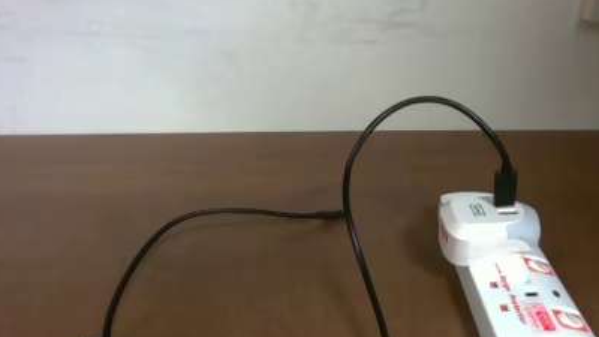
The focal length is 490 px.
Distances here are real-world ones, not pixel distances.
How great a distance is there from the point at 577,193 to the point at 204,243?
37.0 cm

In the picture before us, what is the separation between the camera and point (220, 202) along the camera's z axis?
0.477 meters

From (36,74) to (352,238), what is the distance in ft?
1.455

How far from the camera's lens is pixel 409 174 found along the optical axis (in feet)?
1.698

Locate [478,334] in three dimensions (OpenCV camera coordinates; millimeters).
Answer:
(120, 111, 310)

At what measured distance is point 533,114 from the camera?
60.7 centimetres

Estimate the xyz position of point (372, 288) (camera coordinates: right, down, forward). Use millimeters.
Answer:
(52, 85, 338)

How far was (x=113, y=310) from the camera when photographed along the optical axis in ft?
1.152

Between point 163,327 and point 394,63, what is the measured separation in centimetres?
40.0

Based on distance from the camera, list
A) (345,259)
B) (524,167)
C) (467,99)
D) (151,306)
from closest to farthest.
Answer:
(151,306) < (345,259) < (524,167) < (467,99)

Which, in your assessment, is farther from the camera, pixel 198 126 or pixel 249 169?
pixel 198 126

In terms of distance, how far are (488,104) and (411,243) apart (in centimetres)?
28.6

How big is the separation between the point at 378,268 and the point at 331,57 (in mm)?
295

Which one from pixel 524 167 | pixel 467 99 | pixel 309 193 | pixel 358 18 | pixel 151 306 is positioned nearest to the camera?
pixel 151 306

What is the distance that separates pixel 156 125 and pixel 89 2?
0.502 ft

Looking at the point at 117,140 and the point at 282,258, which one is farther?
the point at 117,140

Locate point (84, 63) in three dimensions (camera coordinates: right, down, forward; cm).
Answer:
(-24.8, -12.1, 59.7)

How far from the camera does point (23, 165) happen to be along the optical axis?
1.854 ft

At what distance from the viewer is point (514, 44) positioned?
1.863ft

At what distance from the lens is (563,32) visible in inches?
22.01

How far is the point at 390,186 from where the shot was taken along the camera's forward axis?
0.495 m

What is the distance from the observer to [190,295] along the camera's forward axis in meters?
0.362

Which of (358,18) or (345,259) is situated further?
(358,18)
